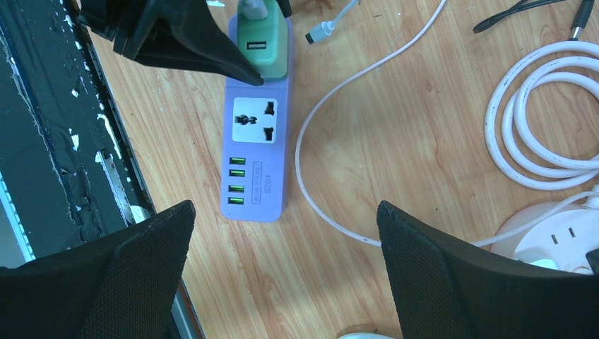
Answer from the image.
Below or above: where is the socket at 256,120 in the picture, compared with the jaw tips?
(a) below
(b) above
b
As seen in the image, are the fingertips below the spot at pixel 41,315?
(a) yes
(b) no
b
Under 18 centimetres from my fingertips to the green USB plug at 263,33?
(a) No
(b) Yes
b
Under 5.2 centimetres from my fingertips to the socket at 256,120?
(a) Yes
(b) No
b
